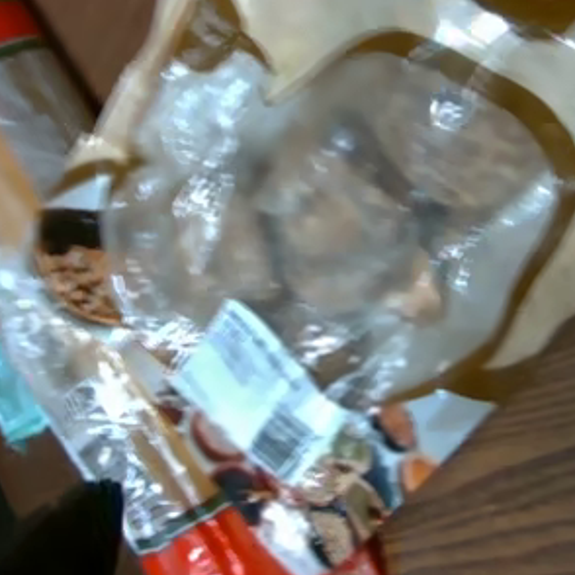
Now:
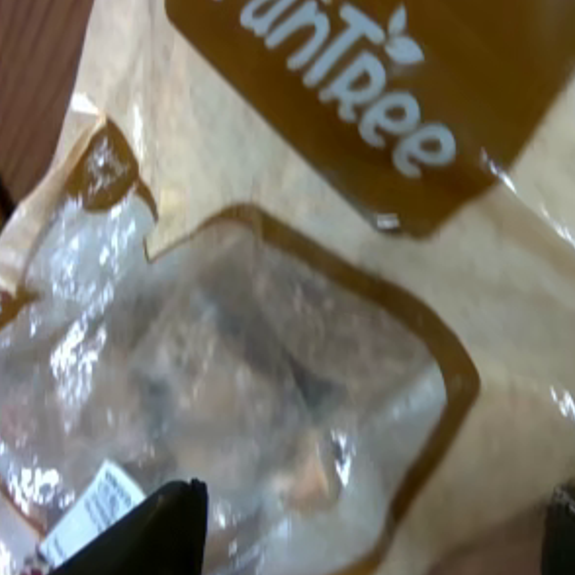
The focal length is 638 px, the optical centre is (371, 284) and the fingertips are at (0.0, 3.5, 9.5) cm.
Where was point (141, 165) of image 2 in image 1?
[247, 21]
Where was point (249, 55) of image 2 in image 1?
out of view
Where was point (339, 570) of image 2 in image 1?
[454, 365]
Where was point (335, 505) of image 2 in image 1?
[444, 315]
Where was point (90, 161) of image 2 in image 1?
[194, 23]
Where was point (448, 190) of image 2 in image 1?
out of view
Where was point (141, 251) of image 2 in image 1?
[257, 99]
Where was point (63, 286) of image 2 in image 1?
[177, 144]
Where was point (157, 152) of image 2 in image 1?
[274, 0]
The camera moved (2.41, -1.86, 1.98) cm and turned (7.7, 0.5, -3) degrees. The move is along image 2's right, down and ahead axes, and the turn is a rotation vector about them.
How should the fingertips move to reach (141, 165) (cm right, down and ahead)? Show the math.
In image 1: (247, 21)
Lens distortion: small
Corrected for the turn = (247, 21) rotated by (-7.7, -0.5, 3) degrees = (258, 110)
Parallax in x = 258 − 141 = 117 px
Pixels from centre = 258 − 371 = -113 px
Depth = (focal length × move right − pixels from centre × move ahead) / parallax = (638 × 2.41 − (-113) × 1.98) / 117 = (1537.58 − (-223.74)) / 117 = 1761.32 / 117 = 15.1 cm
Right of the camera = (x − centre x) × depth / focal length = (141 − 371) × 15.1 / 638 = -5.4 cm
Down from the camera = (y − centre y) × depth / focal length = (165 − 284) × 15.1 / 638 = -2.8 cm
From the fingertips = (right, down, depth) − fingertips = (-5.4, -2.8, 15.1) − (0.0, 3.5, 9.5) = (-5.4, -6.3, 5.6) cm
Is that point where the fingertips would close? no
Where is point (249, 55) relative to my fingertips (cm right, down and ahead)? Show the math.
In image 1: out of view, so can't triangulate
Estimated depth ≈ 10.4 cm
Right of the camera = (x − centre x) × depth / focal length = (249 − 371) × 10.4 / 638 = -2.0 cm
Down from the camera = (y − centre y) × depth / focal length = (55 − 284) × 10.4 / 638 = -3.7 cm
From the fingertips = (right, down, depth) − fingertips = (-2.0, -3.7, 10.4) − (0.0, 3.5, 9.5) = (-2.0, -7.2, 0.9) cm
Is that point where the fingertips would close? no
